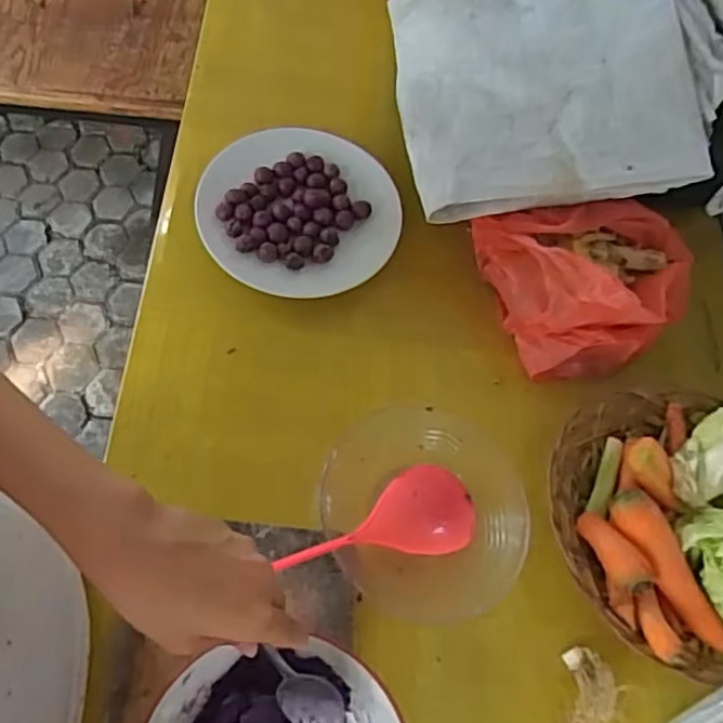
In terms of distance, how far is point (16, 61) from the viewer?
40.76 inches

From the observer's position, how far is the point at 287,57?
788 mm

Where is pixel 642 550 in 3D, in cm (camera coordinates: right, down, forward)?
(20.3, 13.2, 56.7)

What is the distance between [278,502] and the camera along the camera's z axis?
1.960 ft

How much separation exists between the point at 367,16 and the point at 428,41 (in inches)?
5.35

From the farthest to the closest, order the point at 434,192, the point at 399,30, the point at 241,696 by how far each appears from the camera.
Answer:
the point at 399,30, the point at 434,192, the point at 241,696

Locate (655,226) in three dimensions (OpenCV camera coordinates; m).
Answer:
(0.278, -0.139, 0.692)

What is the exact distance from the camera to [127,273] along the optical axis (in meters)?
1.468

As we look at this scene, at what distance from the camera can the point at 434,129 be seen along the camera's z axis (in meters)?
0.666

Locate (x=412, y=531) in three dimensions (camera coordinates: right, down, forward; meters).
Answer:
(0.034, 0.125, 0.572)

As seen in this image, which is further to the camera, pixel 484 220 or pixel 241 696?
pixel 484 220

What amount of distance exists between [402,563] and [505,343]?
23.5 centimetres

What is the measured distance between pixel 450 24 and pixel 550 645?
588mm

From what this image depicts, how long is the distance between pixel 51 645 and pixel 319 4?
737 mm

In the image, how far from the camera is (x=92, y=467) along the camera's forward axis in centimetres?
35.2

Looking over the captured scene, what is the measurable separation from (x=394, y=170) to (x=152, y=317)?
307 mm

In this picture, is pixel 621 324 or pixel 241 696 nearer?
pixel 241 696

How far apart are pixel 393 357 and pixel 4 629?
38.4 centimetres

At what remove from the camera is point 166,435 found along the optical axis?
1.991ft

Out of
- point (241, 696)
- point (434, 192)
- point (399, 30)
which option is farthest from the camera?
point (399, 30)

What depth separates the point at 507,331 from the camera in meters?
0.682

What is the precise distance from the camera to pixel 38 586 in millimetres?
426
